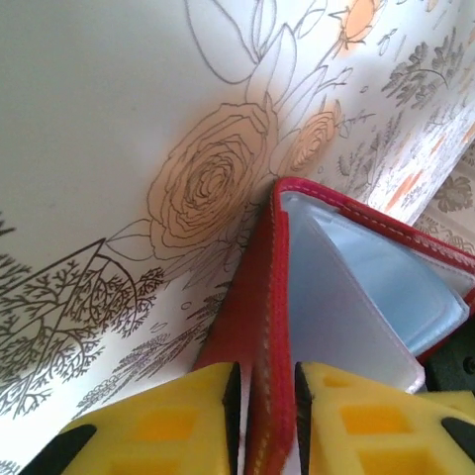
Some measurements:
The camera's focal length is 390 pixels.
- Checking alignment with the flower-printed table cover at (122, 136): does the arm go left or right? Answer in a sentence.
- In the photo, the flower-printed table cover at (122, 136) is found to the left of the gripper.
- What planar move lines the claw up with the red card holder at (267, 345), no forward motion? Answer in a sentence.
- You point straight at the red card holder at (267, 345) after moving 0.0 cm left and 2.2 cm up.
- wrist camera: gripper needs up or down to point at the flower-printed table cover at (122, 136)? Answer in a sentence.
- To point straight at the flower-printed table cover at (122, 136), the robot's hand shifts in its camera picture up.
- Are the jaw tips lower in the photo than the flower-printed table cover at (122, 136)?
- Yes.
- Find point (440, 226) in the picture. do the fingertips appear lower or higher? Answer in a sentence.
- In the picture, the fingertips appear lower than point (440, 226).
